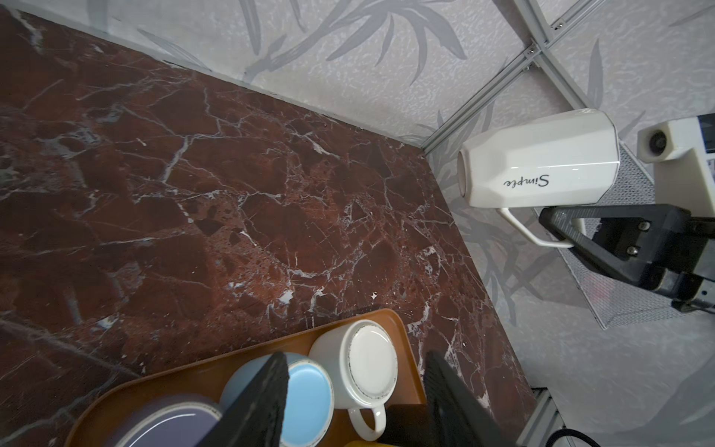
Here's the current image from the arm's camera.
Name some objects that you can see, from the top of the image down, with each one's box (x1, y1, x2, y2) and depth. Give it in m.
- brown tray: [65, 309, 426, 447], 0.251 m
- blue mug: [219, 353, 334, 447], 0.198 m

